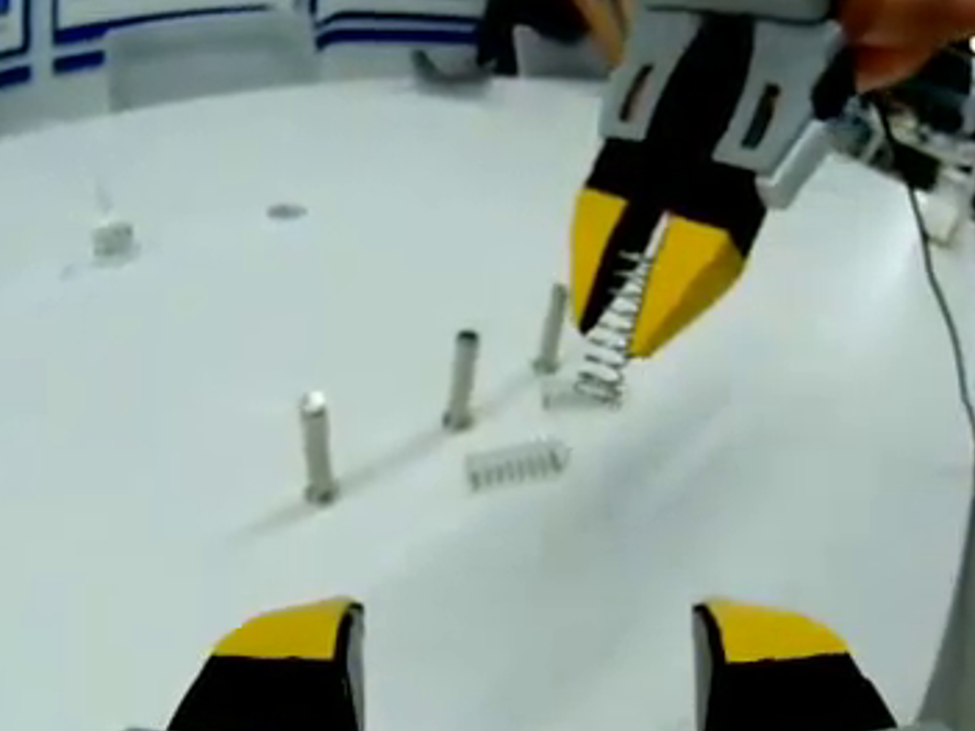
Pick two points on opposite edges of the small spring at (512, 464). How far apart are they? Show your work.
True size ≈ 5.4 cm
Edges: (467, 475), (567, 452)
Apparent size = √((567 - 467)² + (475 - 452)²) = 103 px
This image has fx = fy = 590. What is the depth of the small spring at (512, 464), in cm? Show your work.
Depth = focal length × true size / apparent size = 590 × 5.4 / 103 = 30.9 cm
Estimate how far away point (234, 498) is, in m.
0.243
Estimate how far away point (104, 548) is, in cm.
19.9
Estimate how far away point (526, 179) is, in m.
0.690
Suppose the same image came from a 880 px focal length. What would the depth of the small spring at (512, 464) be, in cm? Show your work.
Depth = focal length × true size / apparent size = 880 × 5.4 / 103 = 46.1 cm
